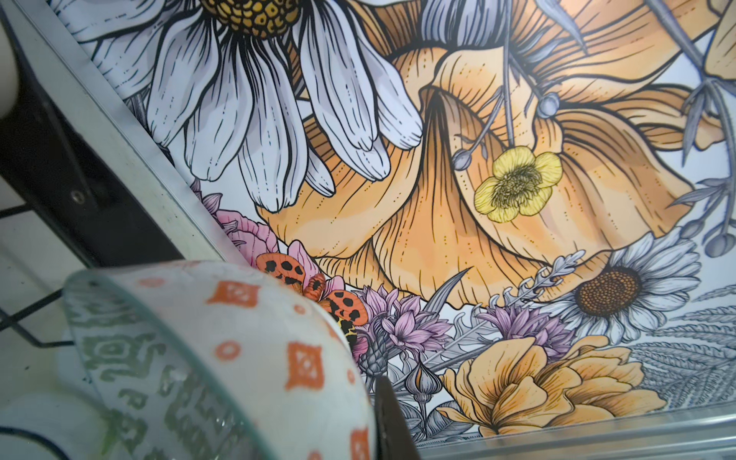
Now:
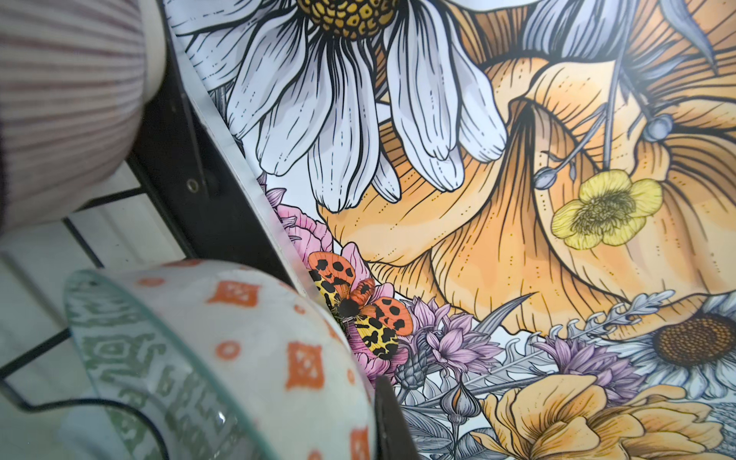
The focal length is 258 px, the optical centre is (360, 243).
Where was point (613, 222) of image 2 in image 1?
[526, 194]
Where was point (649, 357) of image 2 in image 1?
[575, 312]
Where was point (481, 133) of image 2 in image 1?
[399, 121]
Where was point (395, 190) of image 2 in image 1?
[329, 184]
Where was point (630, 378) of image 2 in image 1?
[562, 334]
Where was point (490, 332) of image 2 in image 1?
[438, 310]
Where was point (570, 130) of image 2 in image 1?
[476, 113]
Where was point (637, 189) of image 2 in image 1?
[540, 162]
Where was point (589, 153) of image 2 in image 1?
[495, 133]
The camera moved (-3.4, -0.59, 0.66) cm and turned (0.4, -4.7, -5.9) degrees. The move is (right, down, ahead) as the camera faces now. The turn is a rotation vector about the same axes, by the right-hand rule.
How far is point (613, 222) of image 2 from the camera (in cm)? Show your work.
In image 1: (526, 194)
Lens distortion: small
With the camera's turn undone = (526, 194) rotated by (-0.4, 4.7, 5.9) degrees = (562, 212)
Parallax in x = 562 - 613 = -51 px
Pixels from centre = 562 - 360 = 202 px
Depth = (focal length * move right - pixels from centre * move ahead) / parallax = (258 * (-3.4) - 202 * 0.66) / (-51) = (-877.2 - 133.32) / (-51) = -1010.52 / (-51) = 19.8 cm
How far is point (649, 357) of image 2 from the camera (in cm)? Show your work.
In image 1: (575, 312)
Lens distortion: small, but non-square pixels can throw off triangulation
Depth ≈ 23.3 cm
